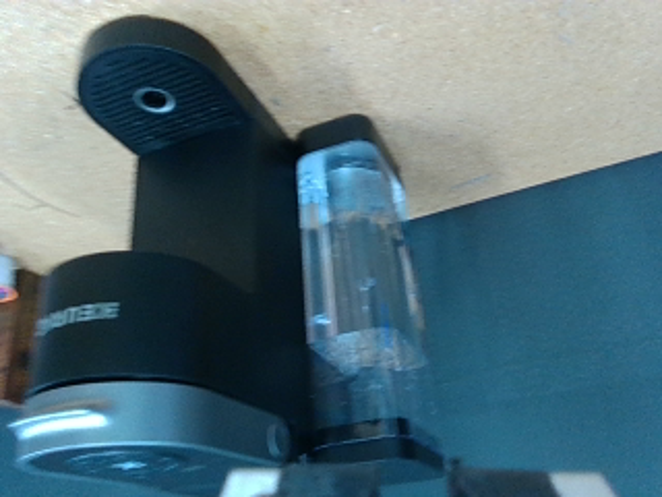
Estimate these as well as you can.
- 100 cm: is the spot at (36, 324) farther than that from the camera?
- nope
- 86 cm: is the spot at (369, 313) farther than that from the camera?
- nope
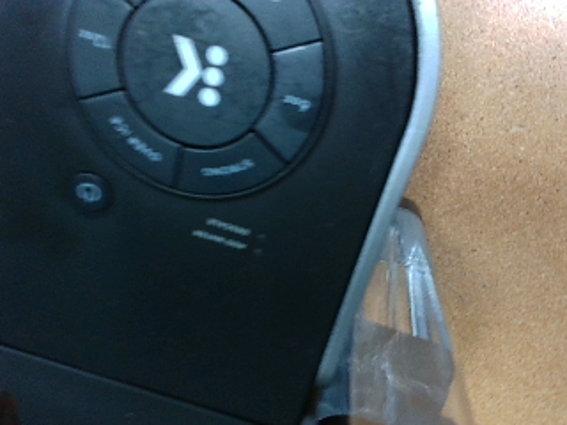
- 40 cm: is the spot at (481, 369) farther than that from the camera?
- yep
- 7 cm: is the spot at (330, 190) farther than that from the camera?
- yep
